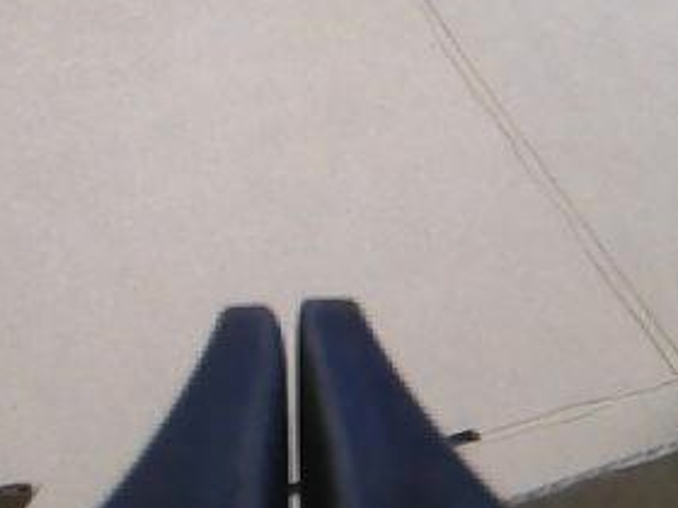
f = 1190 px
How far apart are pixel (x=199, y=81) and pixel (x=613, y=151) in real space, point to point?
5.3 inches

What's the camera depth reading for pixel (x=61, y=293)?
12.7 inches

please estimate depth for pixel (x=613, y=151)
15.0 inches

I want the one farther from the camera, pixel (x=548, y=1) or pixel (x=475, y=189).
pixel (x=548, y=1)

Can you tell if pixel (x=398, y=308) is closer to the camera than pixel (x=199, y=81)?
yes

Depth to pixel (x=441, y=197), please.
14.2 inches

